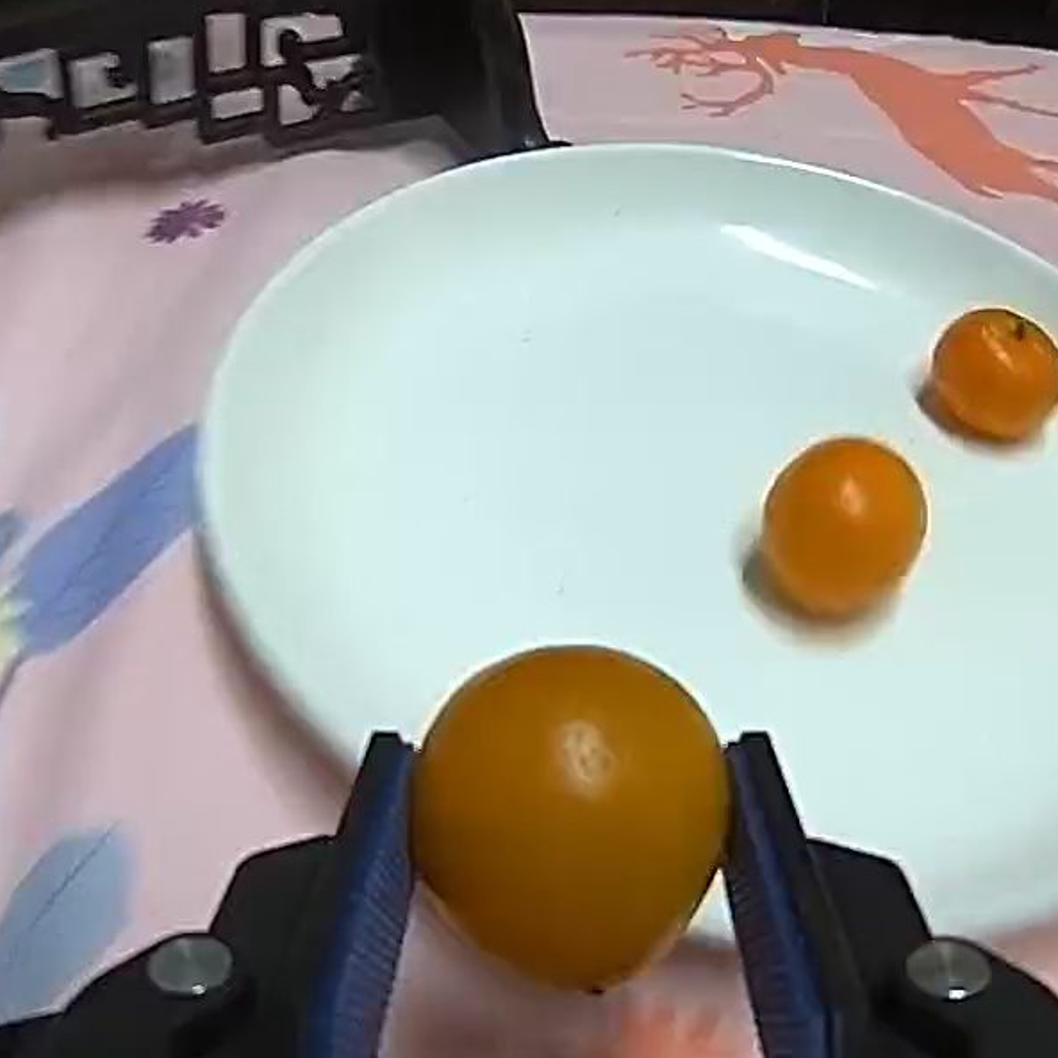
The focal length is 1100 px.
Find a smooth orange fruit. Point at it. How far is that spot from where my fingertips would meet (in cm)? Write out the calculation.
Where the fingertips would meet: at (561, 766), depth ≈ 13.1 cm
Smooth orange fruit: at (568, 778), depth ≈ 10.5 cm
Ahead = object depth - fingertip depth = 10.5 - 13.1 = -2.6 cm
Right of the fingertips ≈ 0.1 cm
Down from the fingertips ≈ -0.6 cm
Total distance = √(ahead² + right² + down²) = √((-2.6)² + 0.1² + (-0.6)²) = 2.7 cm
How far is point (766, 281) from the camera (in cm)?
33.1
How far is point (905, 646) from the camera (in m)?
0.24
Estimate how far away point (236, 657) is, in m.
0.22
